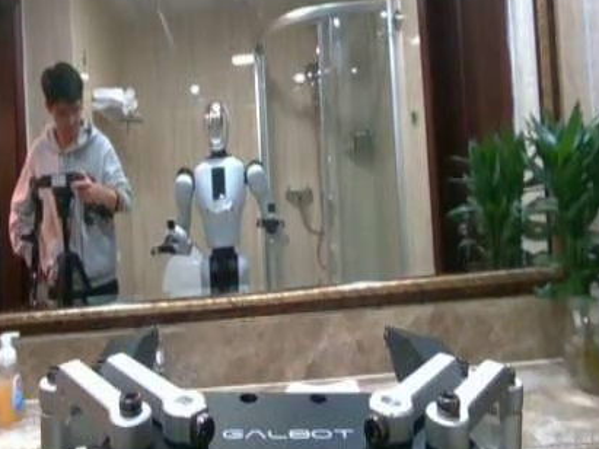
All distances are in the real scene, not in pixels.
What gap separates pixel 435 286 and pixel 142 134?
2.150 meters

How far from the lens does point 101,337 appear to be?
870mm

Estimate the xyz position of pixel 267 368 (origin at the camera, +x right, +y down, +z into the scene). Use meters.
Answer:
(-0.061, 0.197, 0.884)

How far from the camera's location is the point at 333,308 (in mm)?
889

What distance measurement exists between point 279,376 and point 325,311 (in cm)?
12.5

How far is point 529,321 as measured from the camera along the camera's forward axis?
90.4 cm

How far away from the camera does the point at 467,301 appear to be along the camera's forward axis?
89.6cm

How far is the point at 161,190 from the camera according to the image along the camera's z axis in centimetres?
264.4

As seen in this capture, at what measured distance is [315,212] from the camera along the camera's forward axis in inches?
104.66

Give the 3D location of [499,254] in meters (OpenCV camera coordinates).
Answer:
(0.406, 0.043, 1.020)

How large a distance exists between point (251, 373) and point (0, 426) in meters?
0.449

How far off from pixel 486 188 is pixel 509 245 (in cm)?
9.7

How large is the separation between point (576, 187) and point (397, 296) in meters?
0.312

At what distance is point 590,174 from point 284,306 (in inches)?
20.41

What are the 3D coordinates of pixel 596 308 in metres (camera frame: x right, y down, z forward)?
(0.445, 0.093, 0.768)

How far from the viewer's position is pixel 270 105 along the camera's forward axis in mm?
2666

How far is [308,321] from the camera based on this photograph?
0.886 metres

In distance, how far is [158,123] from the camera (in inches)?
103.87
